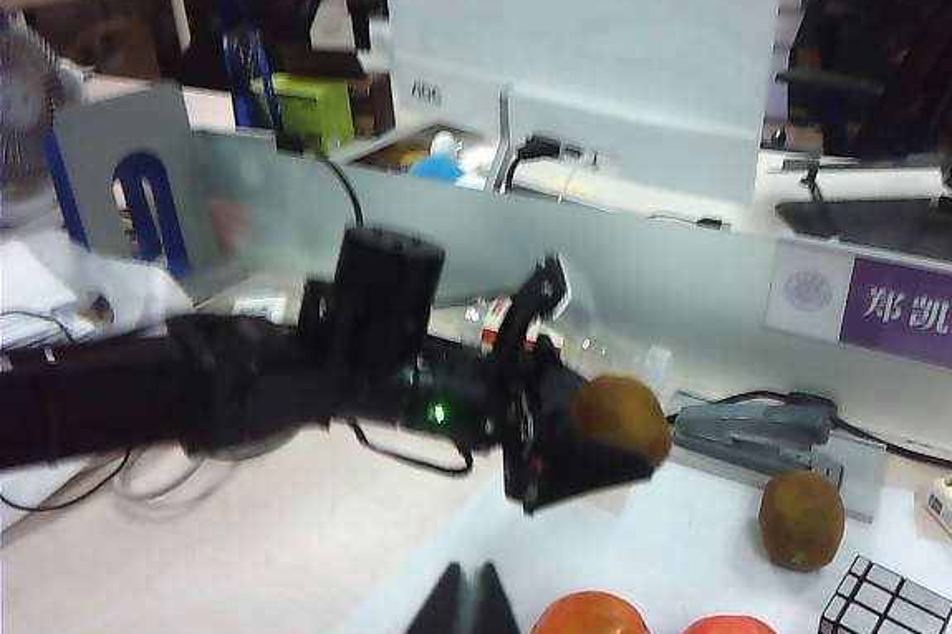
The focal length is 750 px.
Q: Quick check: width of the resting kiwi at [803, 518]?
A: 2.2 inches
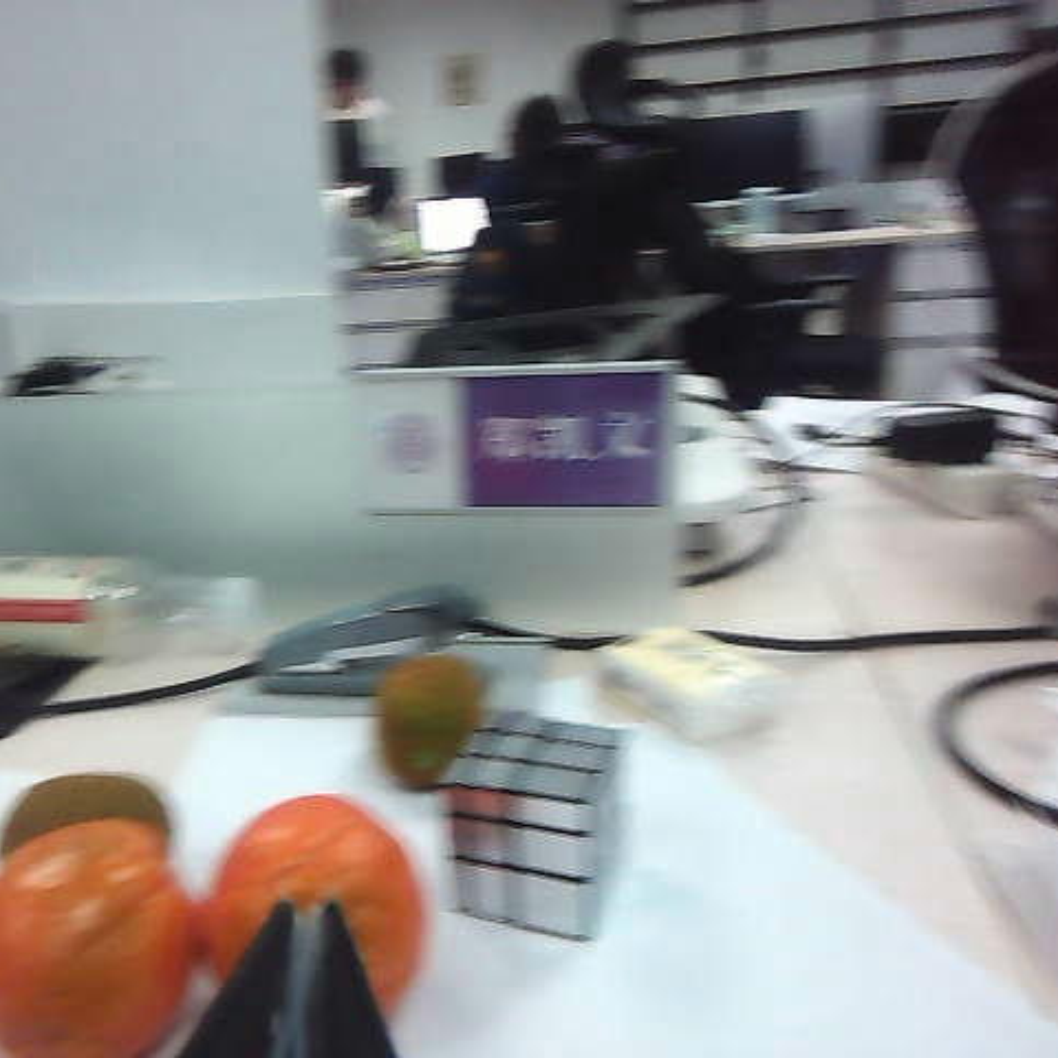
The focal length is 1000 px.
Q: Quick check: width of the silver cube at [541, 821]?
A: 2.9 inches
